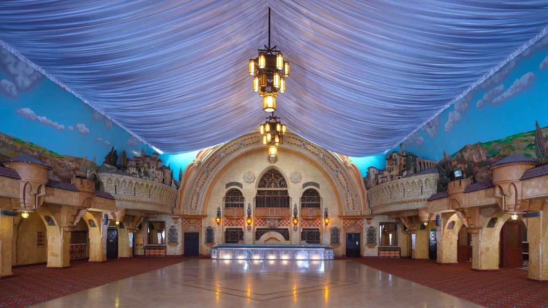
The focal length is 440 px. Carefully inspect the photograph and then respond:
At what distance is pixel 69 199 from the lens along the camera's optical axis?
15.7 metres

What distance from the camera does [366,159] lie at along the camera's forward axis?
81.5 feet

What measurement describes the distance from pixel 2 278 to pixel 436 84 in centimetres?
1343

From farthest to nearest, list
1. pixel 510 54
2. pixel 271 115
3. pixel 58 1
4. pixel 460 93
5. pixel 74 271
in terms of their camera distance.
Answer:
1. pixel 271 115
2. pixel 74 271
3. pixel 460 93
4. pixel 510 54
5. pixel 58 1

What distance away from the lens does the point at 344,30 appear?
870 cm

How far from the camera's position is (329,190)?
85.7 ft

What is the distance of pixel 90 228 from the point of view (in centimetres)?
1930

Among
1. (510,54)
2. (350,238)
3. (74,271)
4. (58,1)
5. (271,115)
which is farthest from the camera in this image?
(350,238)

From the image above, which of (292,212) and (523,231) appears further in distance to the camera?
(292,212)

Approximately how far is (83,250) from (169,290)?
1414 cm

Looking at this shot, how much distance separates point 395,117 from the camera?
13.5 meters

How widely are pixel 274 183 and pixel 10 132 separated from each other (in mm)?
16456

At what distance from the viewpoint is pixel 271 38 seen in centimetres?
1174

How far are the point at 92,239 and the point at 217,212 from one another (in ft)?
26.3

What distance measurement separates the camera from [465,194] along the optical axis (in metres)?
15.4

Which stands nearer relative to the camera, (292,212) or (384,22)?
(384,22)

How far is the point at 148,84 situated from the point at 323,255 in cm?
1357

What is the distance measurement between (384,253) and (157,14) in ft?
66.9

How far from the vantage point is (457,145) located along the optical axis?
593 inches

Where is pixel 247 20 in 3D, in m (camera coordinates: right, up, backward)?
(-0.61, 3.07, -10.00)

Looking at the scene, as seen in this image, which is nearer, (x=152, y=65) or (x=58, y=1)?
(x=58, y=1)

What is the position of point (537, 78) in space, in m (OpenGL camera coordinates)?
(6.08, 1.75, -10.08)

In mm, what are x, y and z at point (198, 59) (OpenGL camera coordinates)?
(-1855, 2327, -10688)
